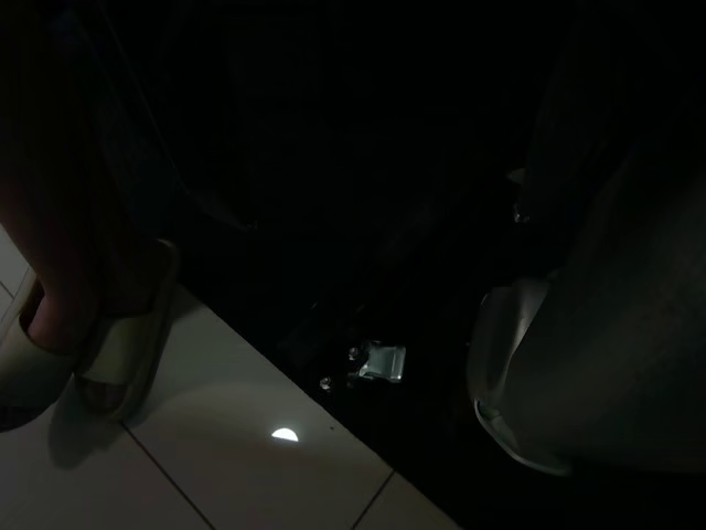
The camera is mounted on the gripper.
depth reading for point [22, 313] (meters): 0.51
measured depth of point [230, 353] (meters): 0.58
viewer distance to point [174, 422] (meters): 0.55
point [680, 396]-to-point [148, 480] depth gap (meters): 0.40
